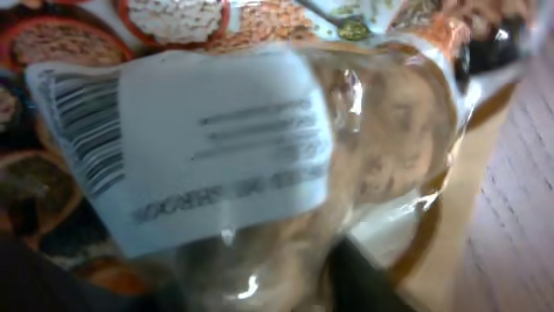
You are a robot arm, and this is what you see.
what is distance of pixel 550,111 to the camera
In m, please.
Approximately 0.091 metres.
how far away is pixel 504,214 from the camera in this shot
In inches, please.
Approximately 3.7 inches.
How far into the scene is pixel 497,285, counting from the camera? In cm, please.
Approximately 9.1 centimetres.
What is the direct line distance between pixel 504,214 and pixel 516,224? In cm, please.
Approximately 0.5 centimetres.
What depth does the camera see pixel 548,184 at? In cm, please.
Approximately 9.1 centimetres.
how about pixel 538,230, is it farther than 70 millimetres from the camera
Yes.
